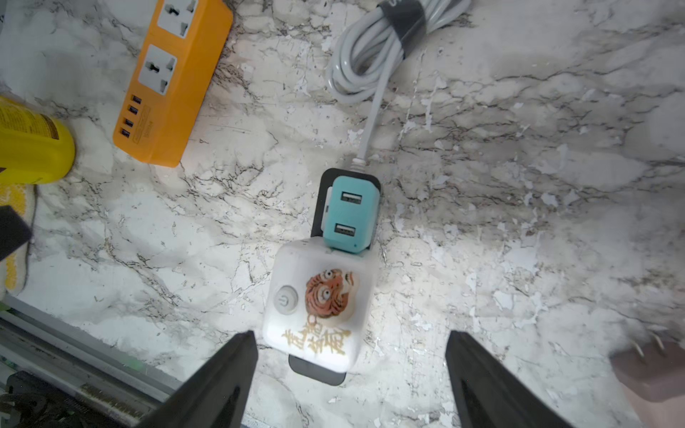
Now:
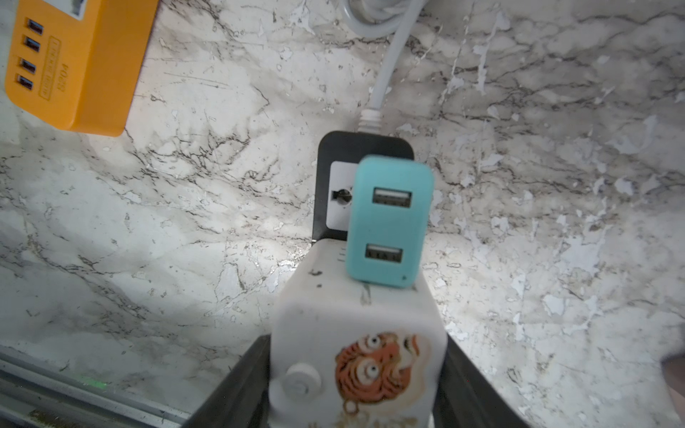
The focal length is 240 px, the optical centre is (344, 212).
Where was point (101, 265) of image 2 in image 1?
[151, 261]
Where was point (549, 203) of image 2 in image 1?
[489, 213]
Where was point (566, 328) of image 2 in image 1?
[517, 322]
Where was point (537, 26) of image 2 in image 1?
[466, 85]
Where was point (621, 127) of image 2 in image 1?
[539, 153]
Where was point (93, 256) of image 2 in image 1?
[147, 255]
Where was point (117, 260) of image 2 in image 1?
[163, 257]
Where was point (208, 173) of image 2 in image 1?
[233, 192]
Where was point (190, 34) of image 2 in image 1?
[228, 99]
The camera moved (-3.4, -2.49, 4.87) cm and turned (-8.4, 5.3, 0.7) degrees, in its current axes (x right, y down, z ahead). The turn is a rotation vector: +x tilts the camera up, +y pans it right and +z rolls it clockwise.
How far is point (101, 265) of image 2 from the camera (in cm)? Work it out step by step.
Match in image 1: (151, 261)
Lens distortion: small
Corrected for the turn = (151, 261) rotated by (8.4, -5.3, -0.7) degrees = (117, 230)
Shift in y = 230 - 265 = -35 px
Pixels from centre = 230 - 212 = 18 px
Depth = (focal length · move down - pixels from centre · move ahead) / shift = (240 · (-2.49) - 18 · 4.87) / (-35) = (-597.6 - 87.66) / (-35) = -685.26 / (-35) = 19.6 cm
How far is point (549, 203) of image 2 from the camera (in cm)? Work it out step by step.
Match in image 1: (489, 213)
Lens distortion: small
Corrected for the turn = (489, 213) rotated by (8.4, -5.3, -0.7) degrees = (461, 177)
Shift in x = 461 - 549 = -88 px
Pixels from centre = 461 - 344 = 117 px
Depth = (focal length · move right - pixels from centre · move ahead) / shift = (240 · (-3.4) - 117 · 4.87) / (-88) = (-816 - 569.79) / (-88) = -1385.79 / (-88) = 15.7 cm
